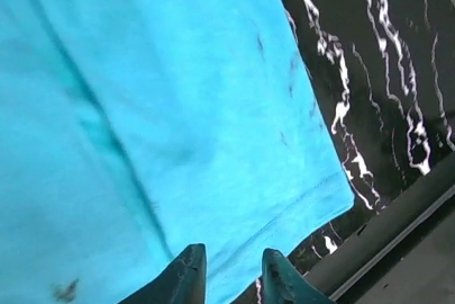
(1) sideways offset the turquoise cloth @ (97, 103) vs gripper
I need it in meters.
Solution: 0.061 to the left
(2) Camera-to-turquoise cloth range (meters)? Number only.
Solution: 0.191
